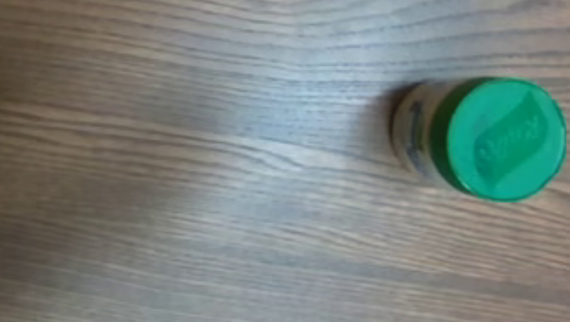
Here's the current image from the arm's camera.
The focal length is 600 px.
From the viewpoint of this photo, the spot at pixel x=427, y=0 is 16 inches away.
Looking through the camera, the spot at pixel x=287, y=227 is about 16 inches away.
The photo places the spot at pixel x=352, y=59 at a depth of 15 inches.
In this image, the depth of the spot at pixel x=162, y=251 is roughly 15 inches.
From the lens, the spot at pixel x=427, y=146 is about 13 inches away.
